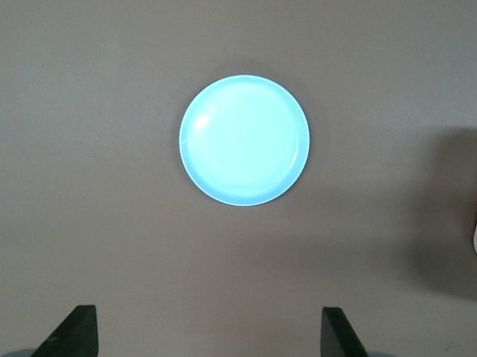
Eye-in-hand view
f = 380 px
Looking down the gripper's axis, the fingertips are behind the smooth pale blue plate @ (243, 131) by 39.9 centimetres.
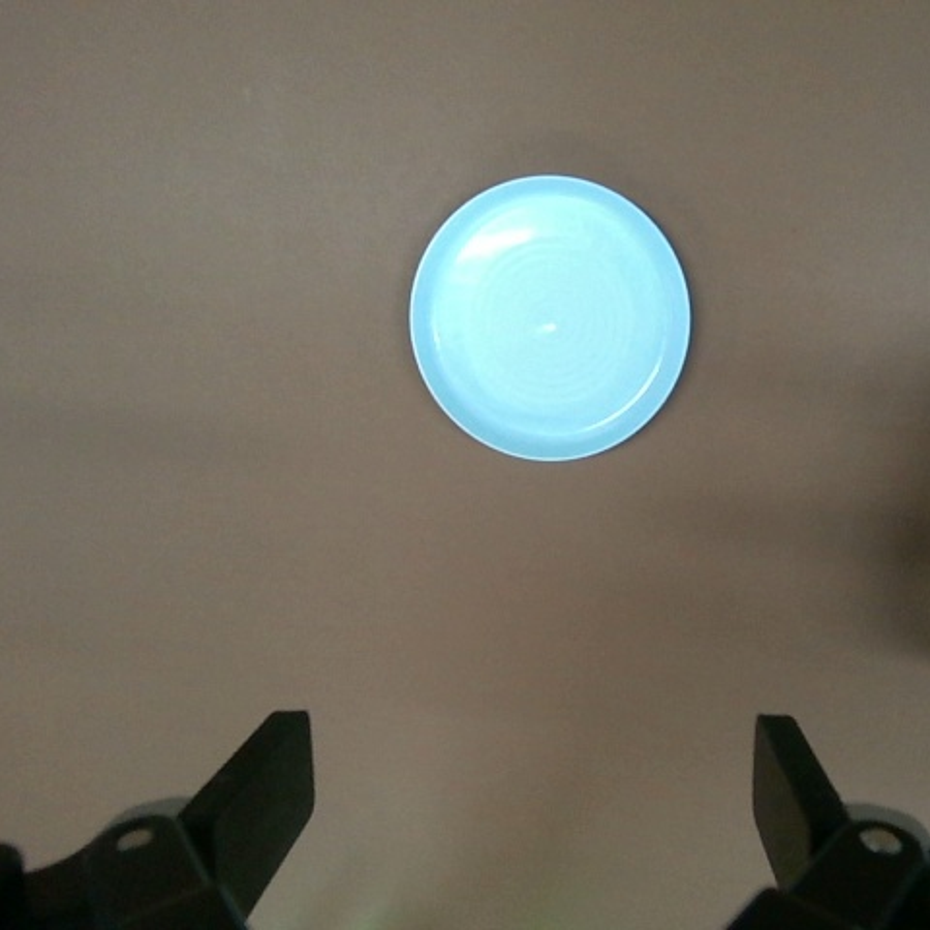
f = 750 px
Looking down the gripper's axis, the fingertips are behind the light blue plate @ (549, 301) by 35.4 centimetres.
